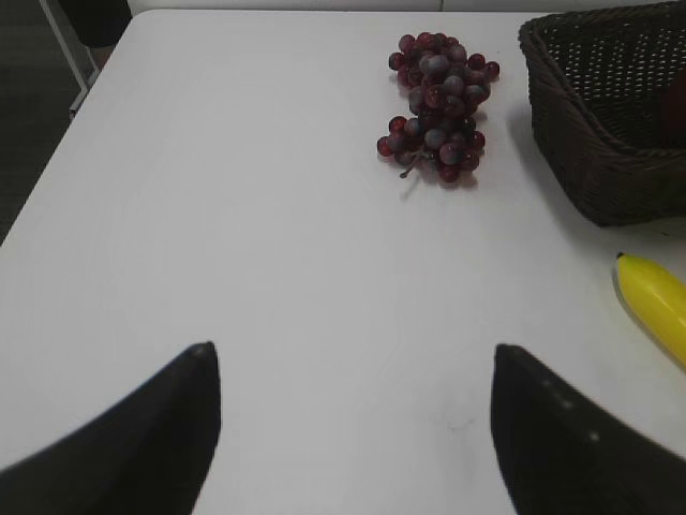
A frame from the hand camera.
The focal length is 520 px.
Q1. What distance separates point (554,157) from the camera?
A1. 43.2 cm

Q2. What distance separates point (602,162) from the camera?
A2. 34.8 cm

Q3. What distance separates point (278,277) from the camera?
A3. 38.5 cm

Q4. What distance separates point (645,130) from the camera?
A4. 46.9 cm

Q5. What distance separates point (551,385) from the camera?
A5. 9.6 cm

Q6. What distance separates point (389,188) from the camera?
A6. 44.2 cm

